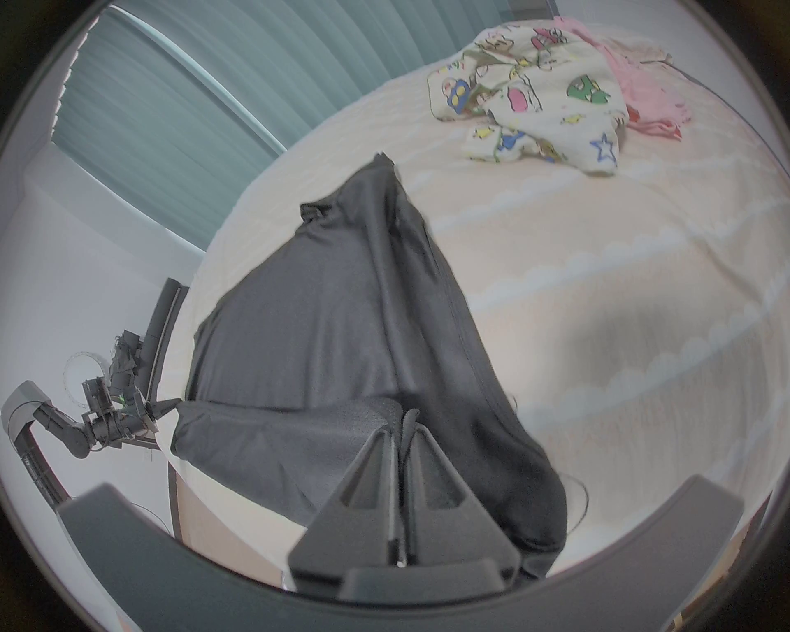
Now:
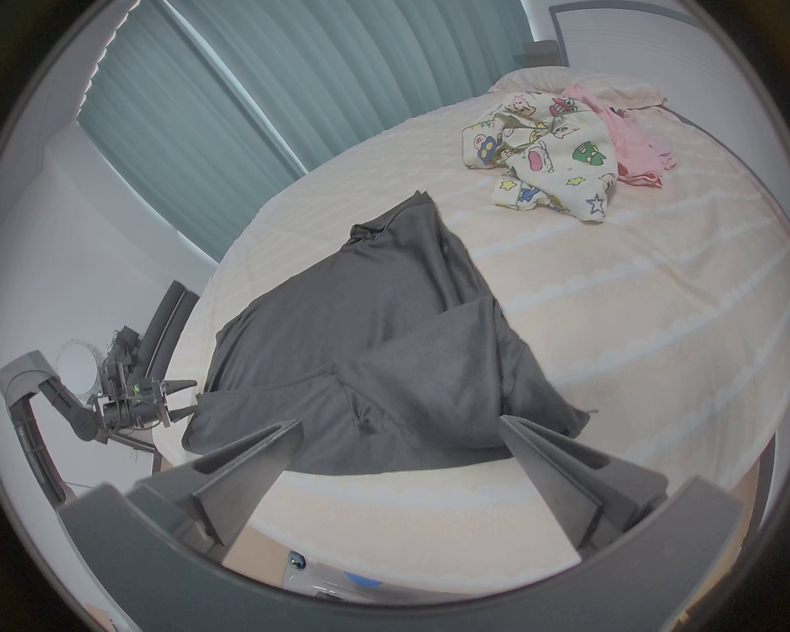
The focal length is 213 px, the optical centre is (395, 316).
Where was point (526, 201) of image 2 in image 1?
[508, 150]
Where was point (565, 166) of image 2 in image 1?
[558, 103]
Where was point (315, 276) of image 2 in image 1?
[270, 267]
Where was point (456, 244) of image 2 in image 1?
[409, 215]
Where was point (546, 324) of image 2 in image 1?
[531, 328]
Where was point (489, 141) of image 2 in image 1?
[460, 85]
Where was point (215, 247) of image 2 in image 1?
[204, 239]
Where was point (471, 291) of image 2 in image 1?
[427, 278]
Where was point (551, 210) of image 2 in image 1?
[543, 160]
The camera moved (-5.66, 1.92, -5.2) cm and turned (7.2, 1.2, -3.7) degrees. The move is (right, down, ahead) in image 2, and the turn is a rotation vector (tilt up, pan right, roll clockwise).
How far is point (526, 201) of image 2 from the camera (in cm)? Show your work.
Match in image 1: (508, 150)
Lens distortion: too large to triangulate
Estimated depth: about 22.2 cm
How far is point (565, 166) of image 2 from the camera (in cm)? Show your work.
Match in image 1: (558, 103)
Lens distortion: too large to triangulate
Estimated depth: about 19.8 cm
